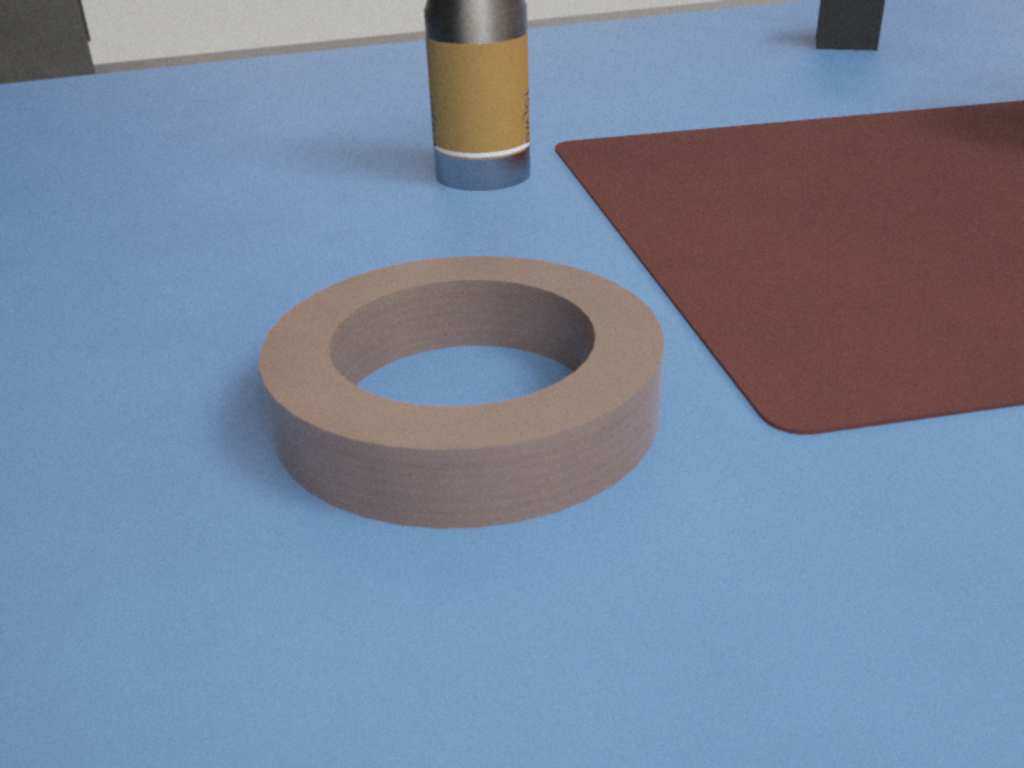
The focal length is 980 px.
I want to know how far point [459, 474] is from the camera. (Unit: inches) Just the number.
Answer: 9.3
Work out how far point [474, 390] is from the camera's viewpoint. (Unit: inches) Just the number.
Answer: 11.9
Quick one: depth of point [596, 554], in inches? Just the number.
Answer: 9.2
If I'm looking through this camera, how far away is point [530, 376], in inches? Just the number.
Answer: 12.1
